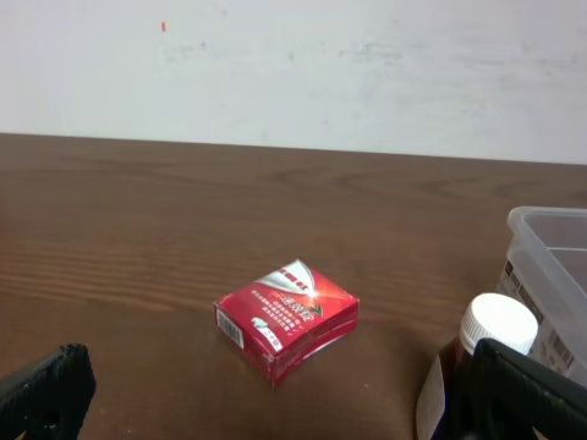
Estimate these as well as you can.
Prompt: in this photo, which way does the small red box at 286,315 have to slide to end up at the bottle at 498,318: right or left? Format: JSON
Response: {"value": "right"}

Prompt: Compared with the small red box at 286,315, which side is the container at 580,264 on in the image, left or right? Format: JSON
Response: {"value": "right"}

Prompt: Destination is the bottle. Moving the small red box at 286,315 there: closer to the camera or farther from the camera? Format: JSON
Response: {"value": "closer"}

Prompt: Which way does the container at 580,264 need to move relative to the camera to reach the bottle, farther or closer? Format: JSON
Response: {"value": "closer"}

